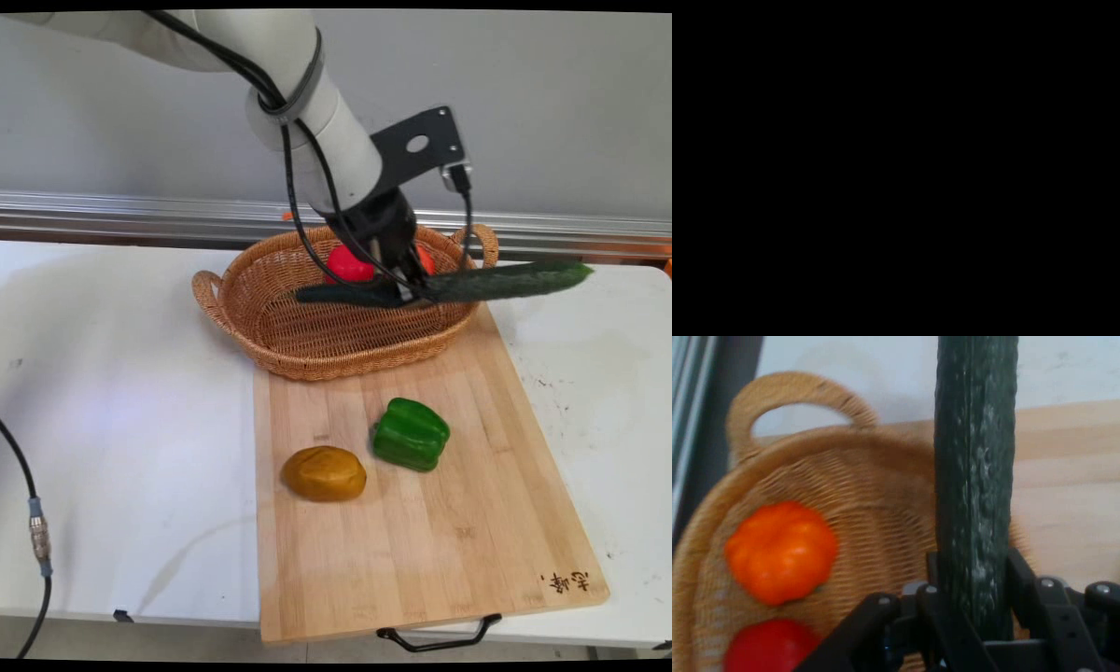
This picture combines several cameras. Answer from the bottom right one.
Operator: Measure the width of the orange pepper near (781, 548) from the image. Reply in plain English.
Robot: The breadth of the orange pepper near (781, 548) is about 7.3 cm.
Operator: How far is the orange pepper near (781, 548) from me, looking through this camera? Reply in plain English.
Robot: The orange pepper near (781, 548) sits 29.3 cm from the camera.
